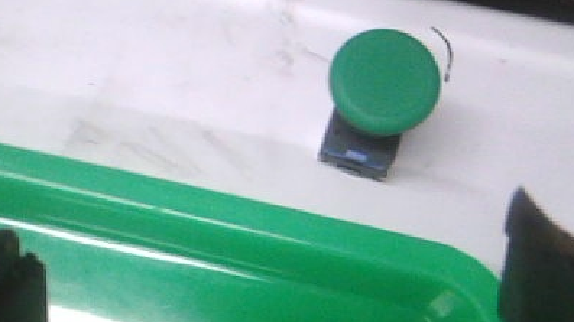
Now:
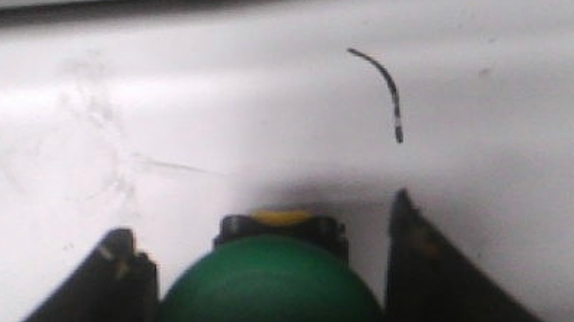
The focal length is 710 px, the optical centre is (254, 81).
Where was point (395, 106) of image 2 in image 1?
[449, 63]
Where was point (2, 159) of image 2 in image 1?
[225, 24]
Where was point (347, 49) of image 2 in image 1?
[430, 27]
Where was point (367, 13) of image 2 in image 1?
[447, 13]
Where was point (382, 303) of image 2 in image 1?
on the gripper
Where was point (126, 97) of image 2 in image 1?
[302, 14]
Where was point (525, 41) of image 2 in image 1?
[529, 53]
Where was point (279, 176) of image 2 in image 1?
hidden
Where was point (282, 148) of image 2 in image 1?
hidden
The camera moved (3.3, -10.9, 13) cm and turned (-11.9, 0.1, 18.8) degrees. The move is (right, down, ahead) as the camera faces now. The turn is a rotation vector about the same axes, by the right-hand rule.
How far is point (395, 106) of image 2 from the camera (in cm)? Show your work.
In image 1: (449, 63)
Lens distortion: small
With the camera's turn undone = (449, 63) rotated by (11.9, -0.1, -18.8) degrees = (413, -150)
Parallax in y = -150 - 106 = -256 px
Pixels from centre = -150 - 81 = -231 px
Depth = (focal length * move down - pixels from centre * move ahead) / parallax = (710 * (-10.9) - (-231) * 13) / (-256) = (-7739 - (-3003)) / (-256) = -4736 / (-256) = 18.5 cm
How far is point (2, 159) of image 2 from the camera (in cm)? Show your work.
In image 1: (225, 24)
Lens distortion: small
With the camera's turn undone = (225, 24) rotated by (11.9, -0.1, -18.8) degrees = (181, -113)
Parallax in y = -113 - 159 = -272 px
Pixels from centre = -113 - 81 = -194 px
Depth = (focal length * move down - pixels from centre * move ahead) / parallax = (710 * (-10.9) - (-194) * 13) / (-272) = (-7739 - (-2522)) / (-272) = -5217 / (-272) = 19.2 cm
